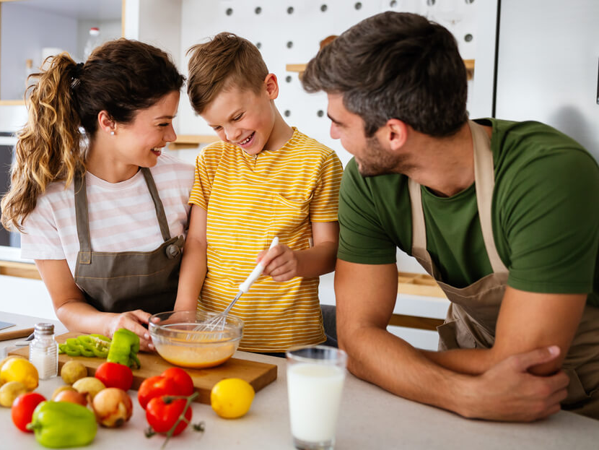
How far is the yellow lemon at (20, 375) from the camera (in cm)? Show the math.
Endpoints: (0, 366), (38, 380)
Real size ≈ 7.3 cm
Size in pixels = √((38 − 0)² + (380 − 366)²) = 40 px
Focal length ≈ 640 px
Distance = focal length × real size / size in pixels = 640 × 7.3 / 40 = 116.8 cm
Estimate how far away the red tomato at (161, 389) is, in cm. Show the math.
Endpoints: (137, 398), (175, 382)
Real size ≈ 6.6 cm
Size in pixels = √((175 − 137)² + (398 − 382)²) = 41 px
Distance = focal length × real size / size in pixels = 640 × 6.6 / 41 = 103.0 cm
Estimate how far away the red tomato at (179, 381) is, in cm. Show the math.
Endpoints: (167, 368), (192, 393)
Real size ≈ 6.0 cm
Size in pixels = √((192 − 167)² + (393 − 368)²) = 35 px
Distance = focal length × real size / size in pixels = 640 × 6.0 / 35 = 109.7 cm
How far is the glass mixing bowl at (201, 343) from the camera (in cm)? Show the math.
Endpoints: (148, 329), (242, 334)
Real size ≈ 18.1 cm
Size in pixels = √((242 − 148)² + (334 − 329)²) = 94 px
Distance = focal length × real size / size in pixels = 640 × 18.1 / 94 = 123.2 cm
